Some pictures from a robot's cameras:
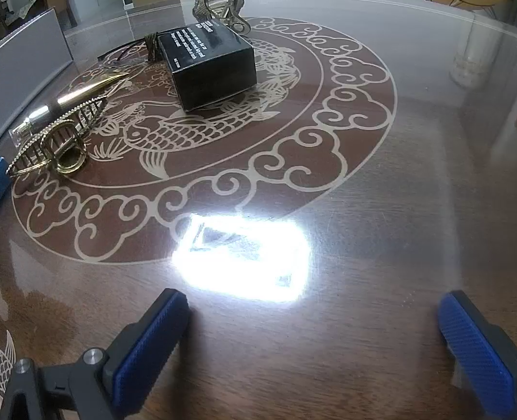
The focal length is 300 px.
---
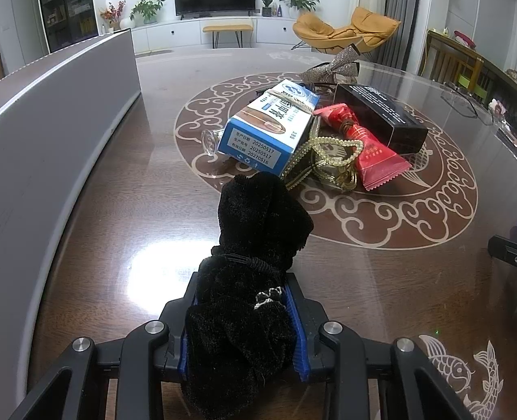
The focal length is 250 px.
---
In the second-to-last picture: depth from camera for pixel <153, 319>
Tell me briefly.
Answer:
9.6 cm.
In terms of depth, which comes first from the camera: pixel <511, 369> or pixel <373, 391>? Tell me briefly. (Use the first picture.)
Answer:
Pixel <511, 369>, by the look of it.
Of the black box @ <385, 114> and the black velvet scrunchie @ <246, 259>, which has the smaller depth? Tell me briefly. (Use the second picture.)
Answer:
The black velvet scrunchie is in front.
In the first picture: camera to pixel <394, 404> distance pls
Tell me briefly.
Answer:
Pixel <394, 404> sits about 8.7 cm away.
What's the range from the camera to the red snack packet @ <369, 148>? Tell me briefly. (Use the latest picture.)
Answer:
Its depth is about 19.2 cm.
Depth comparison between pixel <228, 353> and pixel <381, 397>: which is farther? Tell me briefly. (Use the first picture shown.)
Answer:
Pixel <228, 353> is farther.
